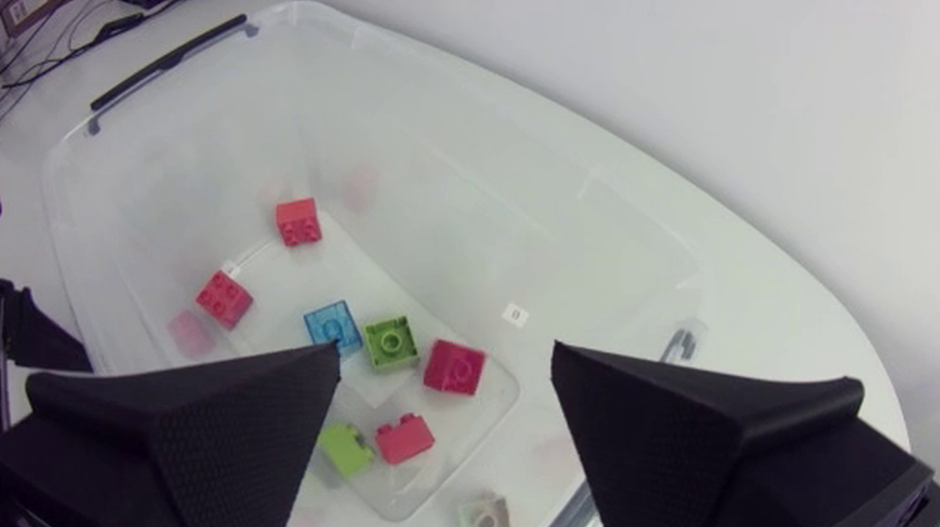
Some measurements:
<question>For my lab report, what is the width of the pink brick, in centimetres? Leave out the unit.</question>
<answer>4</answer>
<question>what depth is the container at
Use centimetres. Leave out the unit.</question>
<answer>19</answer>
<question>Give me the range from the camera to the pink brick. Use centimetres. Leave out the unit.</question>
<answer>26</answer>
